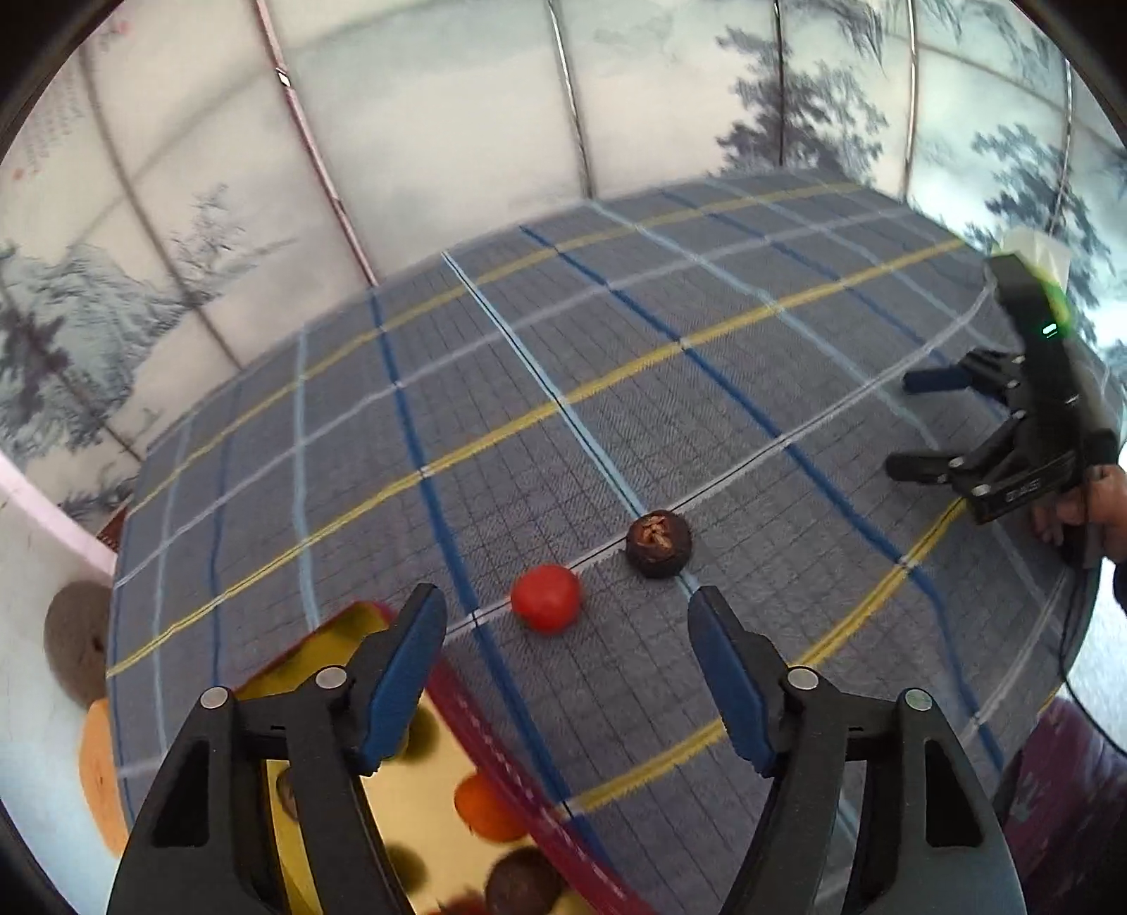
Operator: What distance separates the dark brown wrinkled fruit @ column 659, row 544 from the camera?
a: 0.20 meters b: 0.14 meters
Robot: a
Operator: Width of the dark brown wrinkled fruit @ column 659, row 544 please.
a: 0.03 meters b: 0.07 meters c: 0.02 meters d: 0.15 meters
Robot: a
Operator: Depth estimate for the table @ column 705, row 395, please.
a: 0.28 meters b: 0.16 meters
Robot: a
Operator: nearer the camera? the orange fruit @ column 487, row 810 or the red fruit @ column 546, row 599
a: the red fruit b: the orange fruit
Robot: b
